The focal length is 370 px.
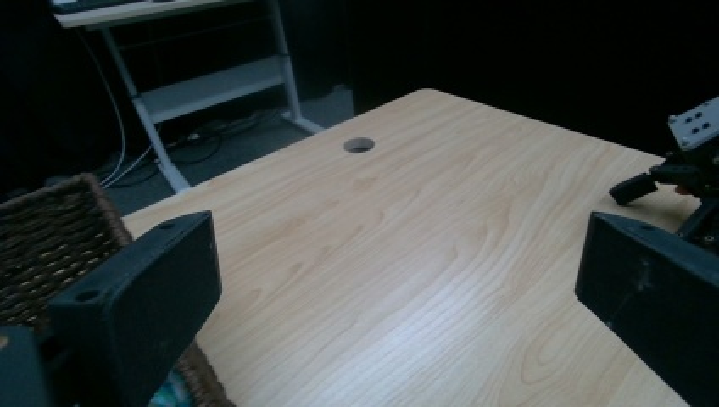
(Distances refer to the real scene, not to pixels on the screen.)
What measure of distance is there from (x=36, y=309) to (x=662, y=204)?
652mm

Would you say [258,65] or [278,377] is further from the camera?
[258,65]

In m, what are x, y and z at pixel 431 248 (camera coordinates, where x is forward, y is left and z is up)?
(0.389, -0.075, -0.046)

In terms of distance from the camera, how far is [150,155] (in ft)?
6.06

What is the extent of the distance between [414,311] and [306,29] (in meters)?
2.12

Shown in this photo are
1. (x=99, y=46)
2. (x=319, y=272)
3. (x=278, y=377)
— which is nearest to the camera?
(x=278, y=377)

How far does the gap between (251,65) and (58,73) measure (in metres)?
0.80

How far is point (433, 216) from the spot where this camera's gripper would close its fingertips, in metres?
0.33

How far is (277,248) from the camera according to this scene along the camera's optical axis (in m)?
0.41

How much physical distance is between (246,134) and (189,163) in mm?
359

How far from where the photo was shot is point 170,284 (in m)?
0.07

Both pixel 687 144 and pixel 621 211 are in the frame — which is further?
pixel 621 211

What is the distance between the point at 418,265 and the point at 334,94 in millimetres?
2205

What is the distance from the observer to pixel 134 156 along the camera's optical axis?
1835mm

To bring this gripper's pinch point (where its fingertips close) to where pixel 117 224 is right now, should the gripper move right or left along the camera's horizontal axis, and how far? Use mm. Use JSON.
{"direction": "left", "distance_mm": 183}

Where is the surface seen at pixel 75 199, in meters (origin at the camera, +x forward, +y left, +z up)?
(0.319, 0.249, 0.005)

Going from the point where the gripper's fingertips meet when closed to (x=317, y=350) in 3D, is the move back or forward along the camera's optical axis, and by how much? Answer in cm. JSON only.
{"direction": "forward", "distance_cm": 19.4}

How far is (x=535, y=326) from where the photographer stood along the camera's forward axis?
0.31 metres

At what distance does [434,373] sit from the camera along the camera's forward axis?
285 millimetres

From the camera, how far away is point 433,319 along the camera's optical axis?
322 mm

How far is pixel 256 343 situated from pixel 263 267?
0.09 metres

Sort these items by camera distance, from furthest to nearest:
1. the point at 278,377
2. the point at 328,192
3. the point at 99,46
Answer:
the point at 99,46 → the point at 328,192 → the point at 278,377

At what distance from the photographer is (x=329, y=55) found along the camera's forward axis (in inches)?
90.09

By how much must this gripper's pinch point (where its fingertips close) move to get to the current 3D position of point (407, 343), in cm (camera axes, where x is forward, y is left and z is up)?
(19.3, -3.0, -10.9)

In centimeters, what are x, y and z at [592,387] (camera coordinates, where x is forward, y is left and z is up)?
(26.7, -17.0, -13.4)

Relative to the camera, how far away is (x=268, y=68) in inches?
74.41

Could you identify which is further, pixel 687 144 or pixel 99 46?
pixel 99 46
